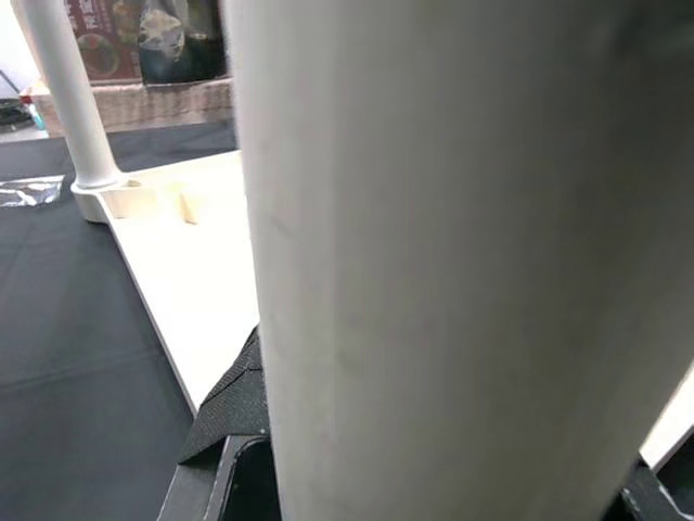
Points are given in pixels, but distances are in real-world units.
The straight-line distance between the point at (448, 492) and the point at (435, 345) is 24 mm.
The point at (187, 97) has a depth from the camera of 1027 mm.
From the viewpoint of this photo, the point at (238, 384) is 74 mm away.
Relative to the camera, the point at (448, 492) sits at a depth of 60 mm.
